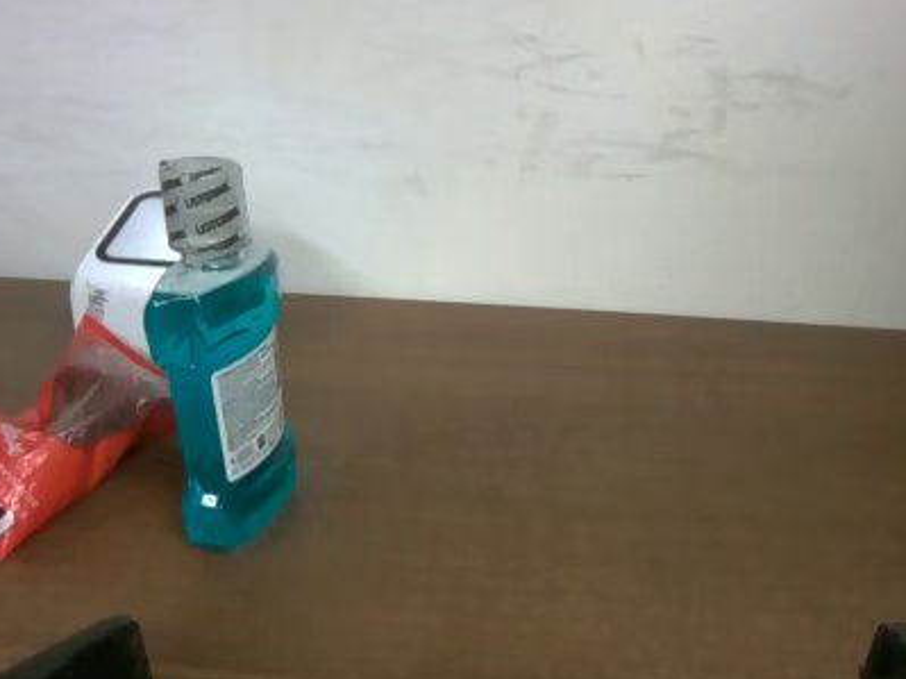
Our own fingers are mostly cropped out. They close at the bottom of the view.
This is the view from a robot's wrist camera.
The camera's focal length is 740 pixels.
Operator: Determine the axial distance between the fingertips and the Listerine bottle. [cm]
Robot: 21.2 centimetres
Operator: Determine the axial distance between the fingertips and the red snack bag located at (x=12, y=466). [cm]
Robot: 22.1 centimetres
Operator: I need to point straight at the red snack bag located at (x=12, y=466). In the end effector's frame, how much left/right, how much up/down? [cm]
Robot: left 23.0 centimetres / down 10.4 centimetres
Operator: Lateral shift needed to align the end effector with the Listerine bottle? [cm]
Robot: left 11.8 centimetres
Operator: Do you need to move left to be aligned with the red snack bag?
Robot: yes
